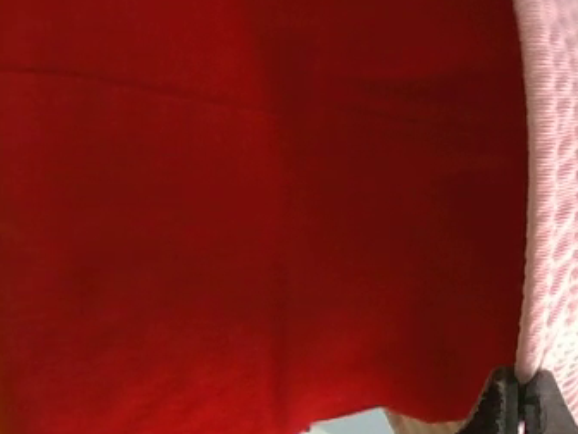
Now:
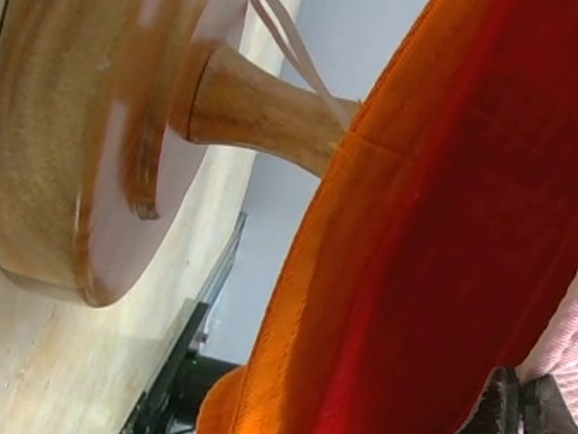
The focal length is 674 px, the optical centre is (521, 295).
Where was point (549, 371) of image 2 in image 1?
moved
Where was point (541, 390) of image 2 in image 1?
on the gripper
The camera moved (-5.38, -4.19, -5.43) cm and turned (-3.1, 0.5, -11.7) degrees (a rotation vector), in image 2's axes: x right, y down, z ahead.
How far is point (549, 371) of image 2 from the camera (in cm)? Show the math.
Match in image 1: it moved, so can't triangulate
Depth by eye ≈ 14.4 cm
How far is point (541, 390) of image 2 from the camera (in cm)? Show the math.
Match in image 1: it moves with the camera, so can't triangulate
Depth by eye ≈ 12.9 cm
